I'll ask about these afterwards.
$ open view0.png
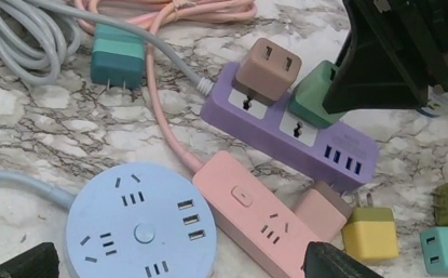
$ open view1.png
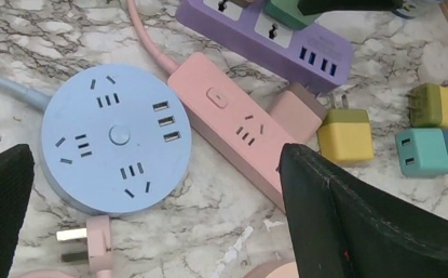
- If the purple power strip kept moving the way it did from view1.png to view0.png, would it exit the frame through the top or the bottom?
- The bottom
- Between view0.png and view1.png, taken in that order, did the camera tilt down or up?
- Down
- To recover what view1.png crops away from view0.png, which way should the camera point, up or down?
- Up
